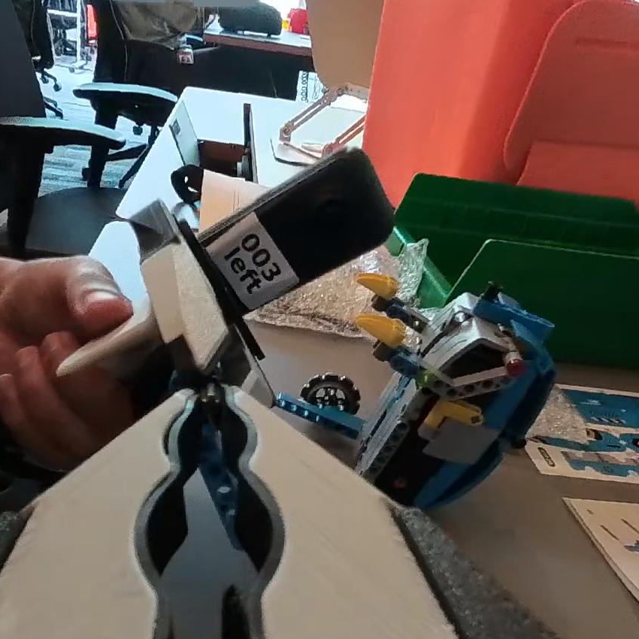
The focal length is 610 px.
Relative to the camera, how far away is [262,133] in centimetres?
137.1

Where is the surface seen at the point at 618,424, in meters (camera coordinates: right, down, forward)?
(0.228, 0.090, 0.515)

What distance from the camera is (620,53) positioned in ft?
2.329

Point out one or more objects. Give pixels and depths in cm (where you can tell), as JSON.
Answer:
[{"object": "part-built blue robot model", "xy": [457, 398], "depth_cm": 30.7}, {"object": "blue beam", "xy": [219, 476]}]

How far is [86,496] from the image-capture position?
0.089m

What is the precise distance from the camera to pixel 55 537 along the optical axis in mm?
79

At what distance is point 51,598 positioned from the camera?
69 mm

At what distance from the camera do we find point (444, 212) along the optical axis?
728 mm

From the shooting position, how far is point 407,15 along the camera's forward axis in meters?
0.928

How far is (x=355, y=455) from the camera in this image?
37.1 centimetres
